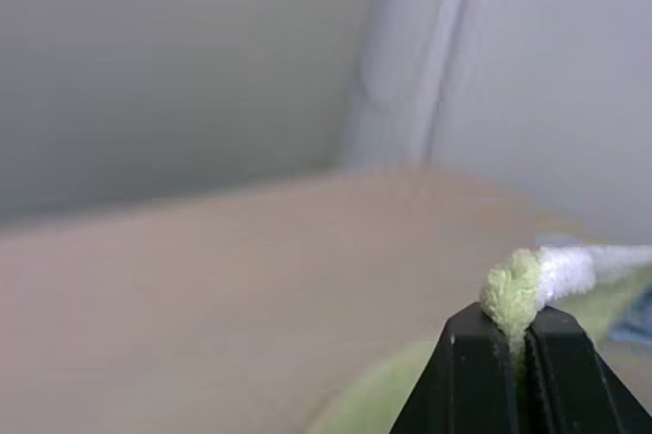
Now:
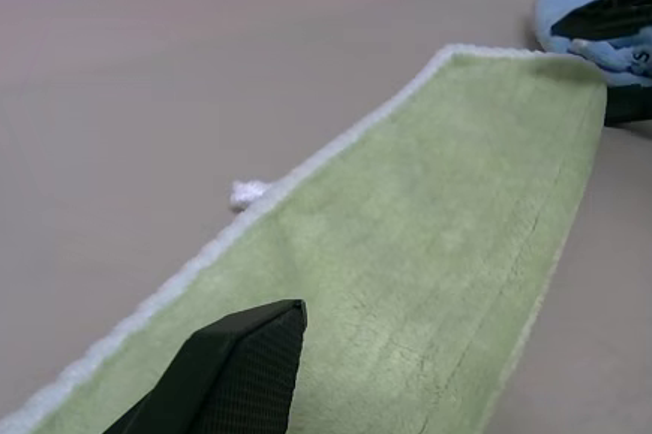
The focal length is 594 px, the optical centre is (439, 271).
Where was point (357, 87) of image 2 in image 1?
[385, 322]
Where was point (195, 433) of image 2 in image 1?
on the gripper
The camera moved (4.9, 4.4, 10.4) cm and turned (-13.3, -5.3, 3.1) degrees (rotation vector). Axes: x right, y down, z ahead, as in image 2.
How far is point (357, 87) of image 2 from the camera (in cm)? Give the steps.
In image 1: (385, 322)
Lens distortion: small
Corrected for the turn = (385, 322) rotated by (13.3, 5.3, -3.1) degrees = (439, 185)
Shift in y = 185 - 87 = 98 px
Pixels from centre = 185 - 271 = -86 px
Depth = (focal length * move down - pixels from centre * move ahead) / shift = (594 * 4.4 - (-86) * 10.4) / 98 = (2613.6 - (-894.4)) / 98 = 3508 / 98 = 35.8 cm
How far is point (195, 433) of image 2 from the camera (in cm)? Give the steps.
In image 1: it moves with the camera, so can't triangulate
Depth by eye: about 6.3 cm
